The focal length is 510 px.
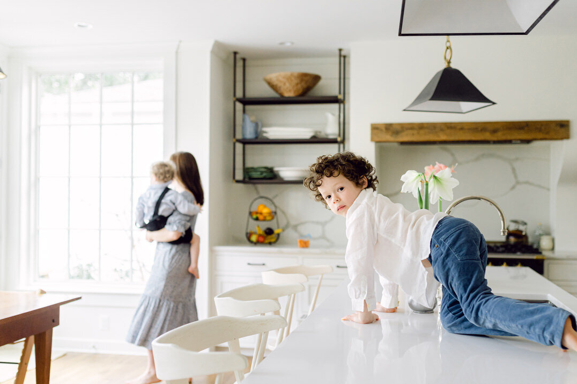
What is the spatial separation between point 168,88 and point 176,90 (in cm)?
7

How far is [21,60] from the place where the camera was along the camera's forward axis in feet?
14.0

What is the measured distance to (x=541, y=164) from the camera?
408 cm

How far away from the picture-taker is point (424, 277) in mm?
1471

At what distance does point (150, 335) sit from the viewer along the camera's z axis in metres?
3.17

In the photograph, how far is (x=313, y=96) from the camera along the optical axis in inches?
166

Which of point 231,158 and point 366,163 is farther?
point 231,158

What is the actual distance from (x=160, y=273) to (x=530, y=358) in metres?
2.48

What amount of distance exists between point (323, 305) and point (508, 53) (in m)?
2.87

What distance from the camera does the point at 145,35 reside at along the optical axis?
388 centimetres

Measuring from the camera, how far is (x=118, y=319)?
4049 mm

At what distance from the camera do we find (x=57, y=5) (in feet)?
10.7

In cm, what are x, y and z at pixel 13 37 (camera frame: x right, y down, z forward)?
(-211, -119, 395)

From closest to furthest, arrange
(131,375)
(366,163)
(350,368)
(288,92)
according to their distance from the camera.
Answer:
(350,368)
(366,163)
(131,375)
(288,92)

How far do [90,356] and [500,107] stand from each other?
11.8 ft

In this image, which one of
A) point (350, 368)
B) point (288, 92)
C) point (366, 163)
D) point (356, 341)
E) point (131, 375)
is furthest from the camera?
point (288, 92)

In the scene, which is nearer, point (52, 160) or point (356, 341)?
point (356, 341)

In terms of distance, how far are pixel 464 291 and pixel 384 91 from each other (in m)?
2.82

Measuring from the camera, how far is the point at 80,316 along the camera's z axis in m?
4.10

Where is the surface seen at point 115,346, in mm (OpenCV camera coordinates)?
(-1348, 1200, 4023)

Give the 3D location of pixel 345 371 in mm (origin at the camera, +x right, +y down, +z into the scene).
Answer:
(112, 353, 1012)

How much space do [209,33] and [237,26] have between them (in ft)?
0.92
